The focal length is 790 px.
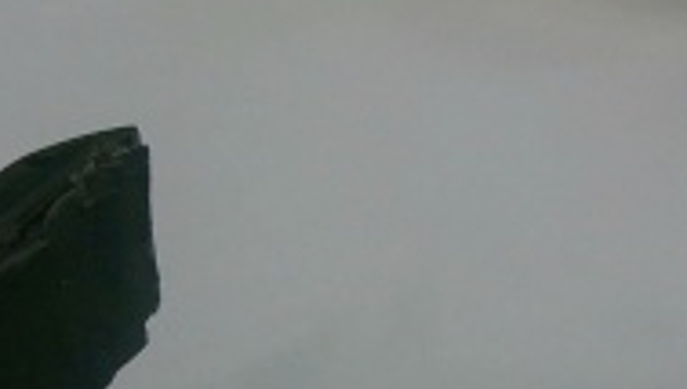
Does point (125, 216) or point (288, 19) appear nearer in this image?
point (125, 216)

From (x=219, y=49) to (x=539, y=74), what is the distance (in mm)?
109

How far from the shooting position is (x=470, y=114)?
9.33 inches

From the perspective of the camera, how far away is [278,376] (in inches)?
7.07

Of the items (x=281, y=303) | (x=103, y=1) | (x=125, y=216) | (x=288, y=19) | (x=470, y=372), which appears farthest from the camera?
(x=103, y=1)

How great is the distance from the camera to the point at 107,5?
305mm

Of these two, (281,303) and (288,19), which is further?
(288,19)

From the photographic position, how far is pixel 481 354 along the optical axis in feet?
0.579

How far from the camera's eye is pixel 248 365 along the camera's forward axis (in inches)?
7.19

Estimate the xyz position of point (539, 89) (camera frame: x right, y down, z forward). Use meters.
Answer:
(0.062, -0.033, 0.242)

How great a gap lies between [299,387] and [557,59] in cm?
14.0

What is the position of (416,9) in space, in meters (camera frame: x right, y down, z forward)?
(0.027, -0.068, 0.283)

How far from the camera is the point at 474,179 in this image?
217mm

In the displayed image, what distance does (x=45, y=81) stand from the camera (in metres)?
0.271

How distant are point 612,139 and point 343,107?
0.082 meters

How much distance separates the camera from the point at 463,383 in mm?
172

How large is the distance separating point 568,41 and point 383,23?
0.066 metres

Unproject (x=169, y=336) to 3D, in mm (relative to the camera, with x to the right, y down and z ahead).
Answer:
(-39, 32, 192)

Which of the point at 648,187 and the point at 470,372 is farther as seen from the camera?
the point at 648,187

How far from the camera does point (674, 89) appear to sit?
235 mm

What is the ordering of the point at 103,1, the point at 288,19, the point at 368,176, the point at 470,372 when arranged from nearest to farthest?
the point at 470,372 → the point at 368,176 → the point at 288,19 → the point at 103,1

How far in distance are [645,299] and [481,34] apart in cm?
12.1
